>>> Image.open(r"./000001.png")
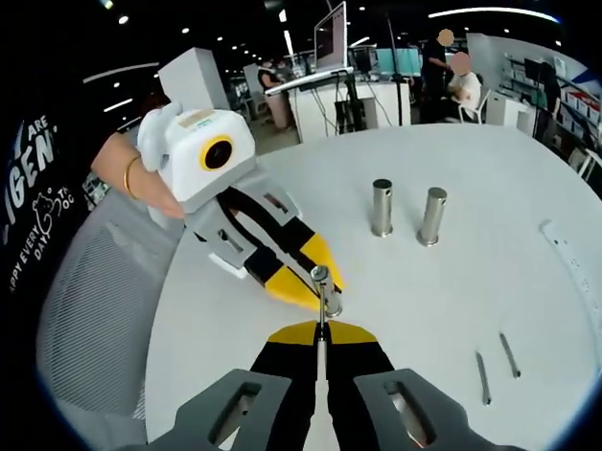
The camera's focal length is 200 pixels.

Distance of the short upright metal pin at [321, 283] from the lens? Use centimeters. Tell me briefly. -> Estimated at 13 centimetres.
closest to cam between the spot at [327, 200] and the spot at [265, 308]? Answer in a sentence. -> The closer one is the spot at [265, 308].
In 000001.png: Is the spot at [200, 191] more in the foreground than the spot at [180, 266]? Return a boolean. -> true
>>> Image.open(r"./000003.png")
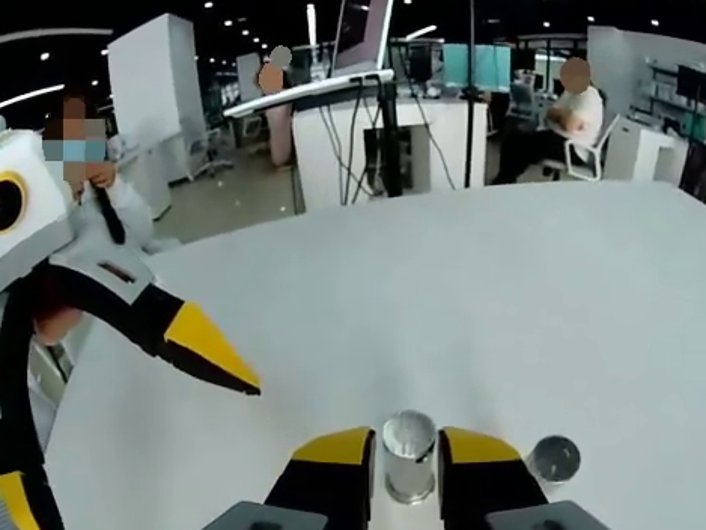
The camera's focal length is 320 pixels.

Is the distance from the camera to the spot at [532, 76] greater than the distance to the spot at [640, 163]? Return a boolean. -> true
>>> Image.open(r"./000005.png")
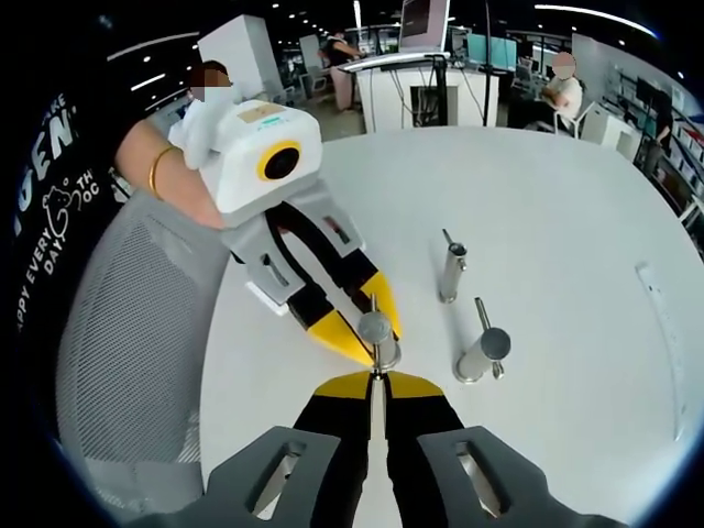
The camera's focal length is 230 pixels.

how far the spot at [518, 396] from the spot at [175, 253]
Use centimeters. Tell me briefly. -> roughly 38 centimetres
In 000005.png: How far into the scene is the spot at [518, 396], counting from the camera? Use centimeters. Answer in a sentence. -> That's 14 centimetres.
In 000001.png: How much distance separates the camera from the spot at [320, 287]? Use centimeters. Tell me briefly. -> About 13 centimetres from the camera.
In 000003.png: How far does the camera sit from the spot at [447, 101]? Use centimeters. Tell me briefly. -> Maybe 175 centimetres.
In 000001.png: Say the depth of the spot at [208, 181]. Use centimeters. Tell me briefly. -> Roughly 13 centimetres from the viewpoint.
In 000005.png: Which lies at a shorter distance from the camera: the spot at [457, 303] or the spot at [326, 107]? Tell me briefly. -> Going with the spot at [457, 303].
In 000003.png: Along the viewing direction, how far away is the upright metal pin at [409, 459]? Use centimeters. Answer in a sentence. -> It's about 9 centimetres away.
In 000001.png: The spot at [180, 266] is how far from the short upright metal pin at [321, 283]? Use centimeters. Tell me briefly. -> About 24 centimetres apart.
